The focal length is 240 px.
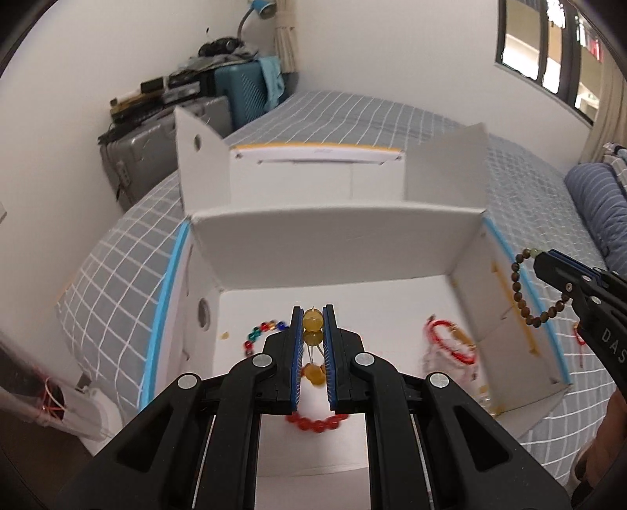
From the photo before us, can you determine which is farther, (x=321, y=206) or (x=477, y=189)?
(x=477, y=189)

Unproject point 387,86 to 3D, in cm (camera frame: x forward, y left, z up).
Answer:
(90.8, -36.8, 82.8)

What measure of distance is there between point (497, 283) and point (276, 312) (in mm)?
268

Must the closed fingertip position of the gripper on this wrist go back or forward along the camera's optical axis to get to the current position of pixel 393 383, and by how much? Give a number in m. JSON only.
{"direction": "back", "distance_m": 0.068}

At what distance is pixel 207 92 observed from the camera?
2.341ft

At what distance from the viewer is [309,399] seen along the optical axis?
8.28 inches

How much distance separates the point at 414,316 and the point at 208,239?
0.26 m

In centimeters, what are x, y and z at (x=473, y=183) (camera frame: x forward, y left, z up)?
(25.5, -21.3, 9.8)

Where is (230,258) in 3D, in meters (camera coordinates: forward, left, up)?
(0.251, 0.088, -0.001)

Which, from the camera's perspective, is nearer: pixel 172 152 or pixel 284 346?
pixel 284 346

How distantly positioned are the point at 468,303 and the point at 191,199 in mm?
362

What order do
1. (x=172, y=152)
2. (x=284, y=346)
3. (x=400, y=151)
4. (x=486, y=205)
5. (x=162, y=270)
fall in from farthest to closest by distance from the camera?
1. (x=172, y=152)
2. (x=400, y=151)
3. (x=162, y=270)
4. (x=486, y=205)
5. (x=284, y=346)

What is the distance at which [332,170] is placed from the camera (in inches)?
16.98

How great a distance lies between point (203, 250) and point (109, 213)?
0.75m

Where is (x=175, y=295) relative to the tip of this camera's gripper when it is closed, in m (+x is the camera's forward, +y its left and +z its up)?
(0.034, 0.106, 0.005)

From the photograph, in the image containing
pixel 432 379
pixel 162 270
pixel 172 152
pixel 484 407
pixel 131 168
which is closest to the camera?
pixel 432 379

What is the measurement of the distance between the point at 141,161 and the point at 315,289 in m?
0.58

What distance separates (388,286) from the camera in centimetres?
30.8

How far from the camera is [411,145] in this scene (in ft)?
2.35

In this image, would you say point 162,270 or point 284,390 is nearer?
point 284,390

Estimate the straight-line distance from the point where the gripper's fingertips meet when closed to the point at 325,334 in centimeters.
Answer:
3.8

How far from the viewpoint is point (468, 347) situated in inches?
9.25

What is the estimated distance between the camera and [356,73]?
91.6 cm

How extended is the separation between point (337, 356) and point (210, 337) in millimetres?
203

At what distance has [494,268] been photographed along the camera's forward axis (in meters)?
0.22

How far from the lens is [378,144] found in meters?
0.69

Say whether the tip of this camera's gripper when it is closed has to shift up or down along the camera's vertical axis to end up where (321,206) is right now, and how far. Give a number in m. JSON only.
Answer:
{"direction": "up", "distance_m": 0.081}
